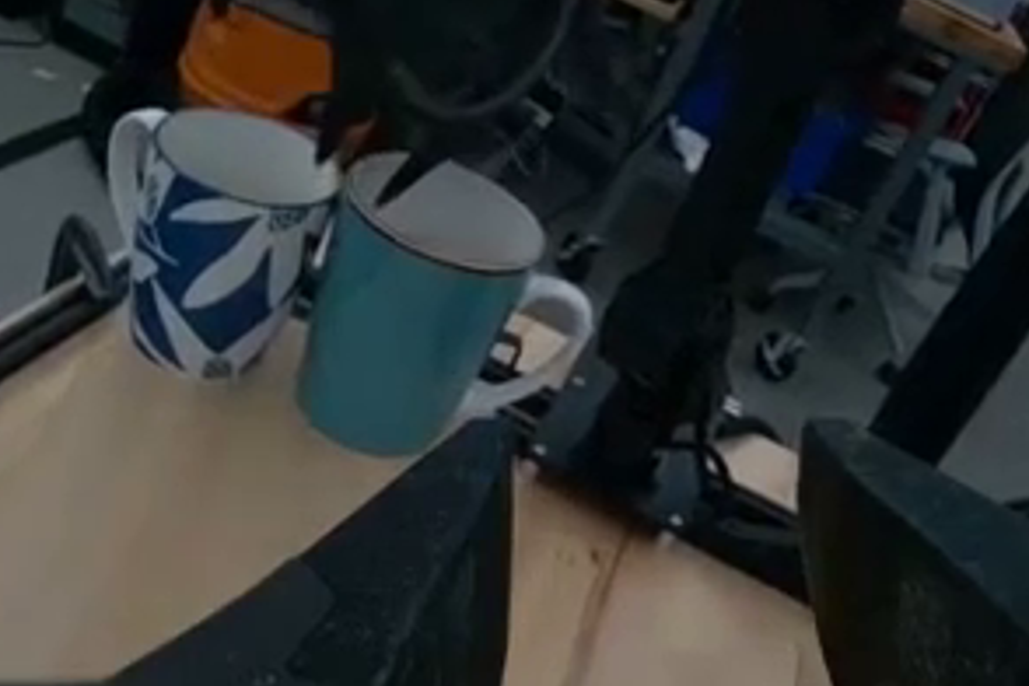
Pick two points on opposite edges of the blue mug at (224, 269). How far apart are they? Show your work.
Real size ≈ 12.4 cm
Opposite edges: (224, 113), (224, 379)
Size in pixels = 379 - 113 = 266 px
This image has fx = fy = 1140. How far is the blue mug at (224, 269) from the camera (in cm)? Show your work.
Depth = focal length * real size / size in pixels = 1140 * 12.4 / 266 = 53.1 cm
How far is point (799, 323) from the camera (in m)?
3.239
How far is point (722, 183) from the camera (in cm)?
70.6
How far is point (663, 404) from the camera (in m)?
0.779
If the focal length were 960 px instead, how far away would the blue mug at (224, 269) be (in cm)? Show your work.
Depth = focal length * real size / size in pixels = 960 * 12.4 / 266 = 44.8 cm
